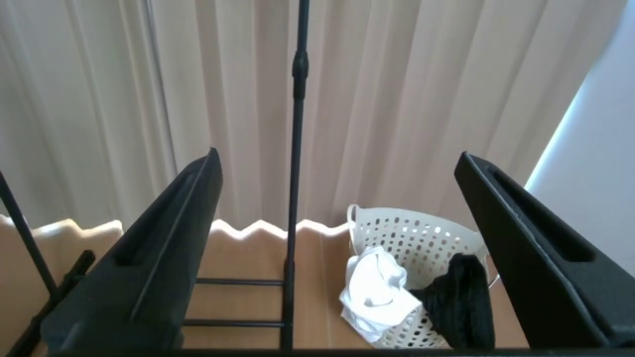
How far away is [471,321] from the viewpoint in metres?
0.76

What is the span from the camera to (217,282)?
3.863 feet

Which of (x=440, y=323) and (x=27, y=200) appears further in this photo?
(x=27, y=200)

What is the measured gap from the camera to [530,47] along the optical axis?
1.03 meters

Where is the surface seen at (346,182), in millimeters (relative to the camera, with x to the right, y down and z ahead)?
(127, 9, 1299)

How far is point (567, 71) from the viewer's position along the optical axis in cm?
107.7

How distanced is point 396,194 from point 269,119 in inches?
23.69

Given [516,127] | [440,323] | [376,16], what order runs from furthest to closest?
[516,127] > [376,16] > [440,323]

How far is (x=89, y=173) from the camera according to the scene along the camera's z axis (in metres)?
1.21

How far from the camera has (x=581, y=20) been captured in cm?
98.7

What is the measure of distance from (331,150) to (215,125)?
1.408 ft

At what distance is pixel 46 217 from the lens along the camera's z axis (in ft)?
4.30

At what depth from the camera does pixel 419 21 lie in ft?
3.17

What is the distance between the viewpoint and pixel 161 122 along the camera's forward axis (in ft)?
3.54

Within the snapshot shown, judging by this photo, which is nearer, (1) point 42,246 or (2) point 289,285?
(2) point 289,285

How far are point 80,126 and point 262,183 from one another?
658 mm

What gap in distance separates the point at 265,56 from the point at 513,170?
3.476ft

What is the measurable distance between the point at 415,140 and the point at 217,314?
926 millimetres

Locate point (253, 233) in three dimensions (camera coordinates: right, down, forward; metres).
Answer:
(-0.264, 0.227, 1.401)

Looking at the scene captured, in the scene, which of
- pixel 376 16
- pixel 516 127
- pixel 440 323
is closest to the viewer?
pixel 440 323

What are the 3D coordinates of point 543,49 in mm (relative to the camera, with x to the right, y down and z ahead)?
(732, -423, 1030)

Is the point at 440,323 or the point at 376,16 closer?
the point at 440,323

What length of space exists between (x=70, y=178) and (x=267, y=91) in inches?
32.02
